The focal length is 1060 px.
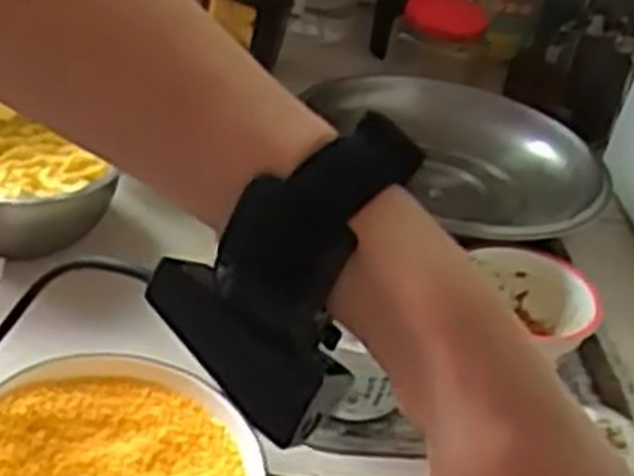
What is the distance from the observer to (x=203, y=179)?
320mm

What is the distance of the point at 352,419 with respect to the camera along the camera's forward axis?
0.789 m

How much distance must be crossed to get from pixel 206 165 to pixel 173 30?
42 millimetres

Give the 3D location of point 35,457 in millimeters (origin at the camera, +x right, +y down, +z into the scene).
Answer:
(-182, 141, 680)

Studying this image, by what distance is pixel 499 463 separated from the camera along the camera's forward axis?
0.280 meters

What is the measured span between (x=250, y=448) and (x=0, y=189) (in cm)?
29.7

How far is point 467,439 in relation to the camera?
28.3cm

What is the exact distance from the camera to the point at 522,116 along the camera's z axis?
109.2 centimetres

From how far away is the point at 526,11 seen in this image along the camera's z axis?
4.270ft

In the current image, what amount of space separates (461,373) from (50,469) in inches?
18.27

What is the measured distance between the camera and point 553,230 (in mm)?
909

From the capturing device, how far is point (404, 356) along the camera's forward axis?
11.82 inches

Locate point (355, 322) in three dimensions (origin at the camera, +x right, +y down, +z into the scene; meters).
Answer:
(0.011, 0.025, 0.315)

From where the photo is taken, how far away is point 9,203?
79.7 centimetres

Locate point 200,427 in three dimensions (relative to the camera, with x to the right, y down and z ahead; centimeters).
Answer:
(-7.9, 12.8, 72.1)

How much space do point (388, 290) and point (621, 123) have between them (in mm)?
898
